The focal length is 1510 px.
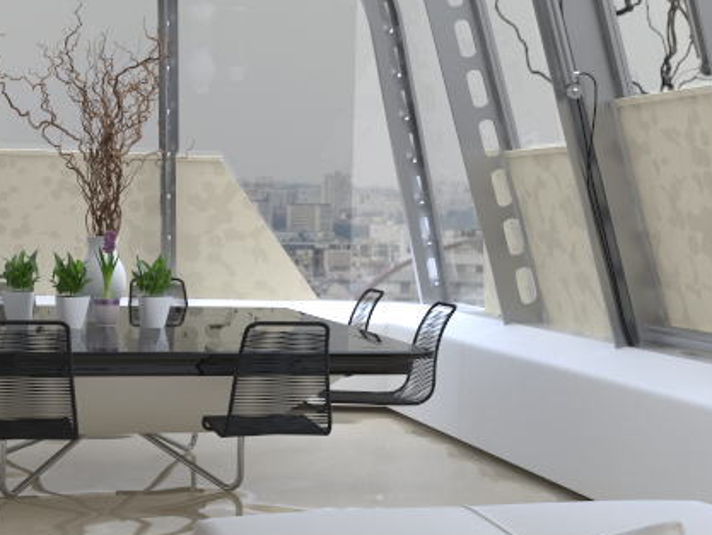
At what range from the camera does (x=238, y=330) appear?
741cm

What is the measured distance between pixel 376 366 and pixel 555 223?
2.17 metres

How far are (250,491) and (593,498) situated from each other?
1640mm

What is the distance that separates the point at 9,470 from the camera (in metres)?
7.76

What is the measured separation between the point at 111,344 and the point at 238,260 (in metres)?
4.19

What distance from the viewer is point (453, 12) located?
8.66 meters

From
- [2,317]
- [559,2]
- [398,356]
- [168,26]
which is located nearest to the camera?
[398,356]

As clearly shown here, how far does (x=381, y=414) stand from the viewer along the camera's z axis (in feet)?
33.6

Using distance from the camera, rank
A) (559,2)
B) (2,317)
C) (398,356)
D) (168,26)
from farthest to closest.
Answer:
(168,26) → (2,317) → (559,2) → (398,356)

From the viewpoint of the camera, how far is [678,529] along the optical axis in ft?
6.08

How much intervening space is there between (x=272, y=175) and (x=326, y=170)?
1.25ft

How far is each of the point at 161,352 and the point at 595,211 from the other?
90.4 inches

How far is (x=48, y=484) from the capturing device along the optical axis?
24.3 feet

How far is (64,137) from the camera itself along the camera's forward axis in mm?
10431

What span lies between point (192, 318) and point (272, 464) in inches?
34.9

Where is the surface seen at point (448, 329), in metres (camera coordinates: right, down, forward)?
(0.57, 0.38, 9.26)

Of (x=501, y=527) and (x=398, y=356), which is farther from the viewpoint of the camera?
(x=398, y=356)

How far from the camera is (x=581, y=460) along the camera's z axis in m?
7.09

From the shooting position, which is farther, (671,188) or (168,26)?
(168,26)

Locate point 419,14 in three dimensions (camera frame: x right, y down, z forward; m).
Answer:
(0.41, -1.63, 9.73)

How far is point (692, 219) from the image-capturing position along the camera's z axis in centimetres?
674

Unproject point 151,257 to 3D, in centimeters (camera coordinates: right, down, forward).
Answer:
(-142, -7, 1064)

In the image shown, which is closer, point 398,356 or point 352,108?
point 398,356
